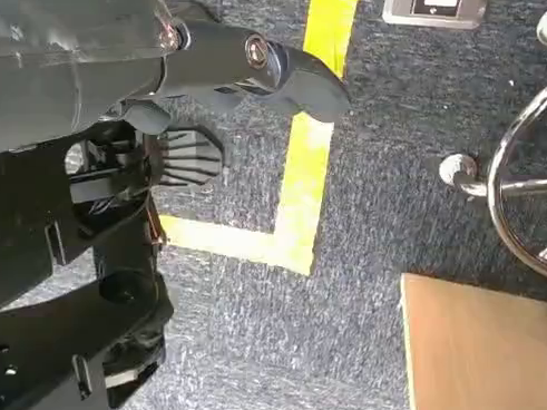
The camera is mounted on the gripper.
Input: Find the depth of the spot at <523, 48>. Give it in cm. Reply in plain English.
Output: The spot at <523, 48> appears at a camera distance of 65.8 cm.
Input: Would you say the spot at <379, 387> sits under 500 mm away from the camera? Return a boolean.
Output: False
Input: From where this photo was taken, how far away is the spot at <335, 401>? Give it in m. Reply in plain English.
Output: Seen from the camera, the spot at <335, 401> lies at a depth of 1.055 m.
